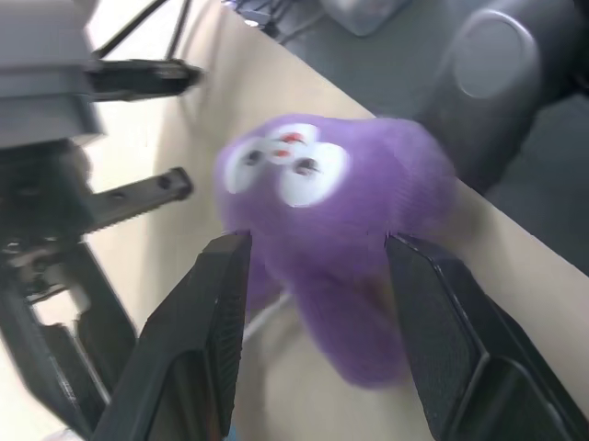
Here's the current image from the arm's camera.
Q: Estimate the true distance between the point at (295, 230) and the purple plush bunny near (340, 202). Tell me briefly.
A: approx 18mm
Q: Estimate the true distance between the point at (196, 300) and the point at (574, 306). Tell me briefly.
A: approx 117mm
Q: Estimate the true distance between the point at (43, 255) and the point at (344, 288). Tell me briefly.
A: approx 96mm
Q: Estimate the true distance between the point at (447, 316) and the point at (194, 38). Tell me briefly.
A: approx 327mm
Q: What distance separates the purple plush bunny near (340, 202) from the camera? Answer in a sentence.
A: It's roughly 111mm from the lens.
